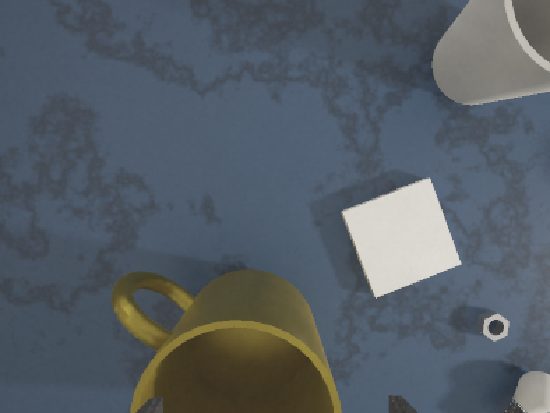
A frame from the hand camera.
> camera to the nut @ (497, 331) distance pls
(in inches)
10.5 inches
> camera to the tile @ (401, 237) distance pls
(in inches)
10.2 inches
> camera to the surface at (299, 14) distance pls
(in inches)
10.3 inches
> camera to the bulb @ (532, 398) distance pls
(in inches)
9.9 inches
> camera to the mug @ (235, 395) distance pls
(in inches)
10.5 inches
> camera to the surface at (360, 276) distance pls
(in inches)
10.6 inches
